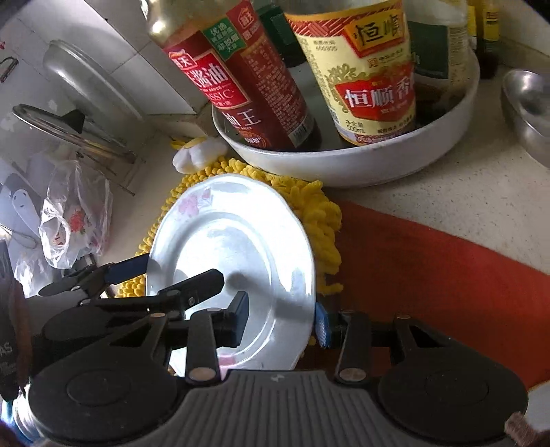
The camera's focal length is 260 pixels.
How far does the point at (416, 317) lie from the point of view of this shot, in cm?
about 15 centimeters
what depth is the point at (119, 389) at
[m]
about 0.04 meters
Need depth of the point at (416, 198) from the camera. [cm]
about 18 centimeters
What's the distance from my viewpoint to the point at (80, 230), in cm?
about 34 centimeters
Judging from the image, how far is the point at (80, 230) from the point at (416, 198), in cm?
about 47 centimeters
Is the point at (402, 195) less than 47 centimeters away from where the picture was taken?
yes
